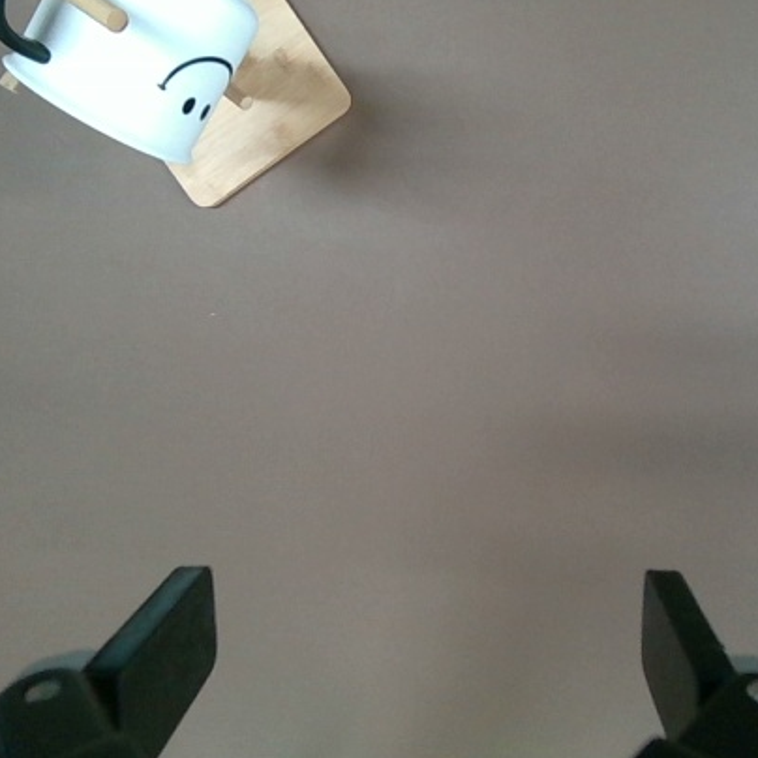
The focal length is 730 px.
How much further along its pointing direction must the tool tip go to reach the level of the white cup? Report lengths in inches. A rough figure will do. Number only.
7
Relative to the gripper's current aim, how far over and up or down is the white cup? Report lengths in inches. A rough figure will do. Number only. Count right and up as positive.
(-6, 6)
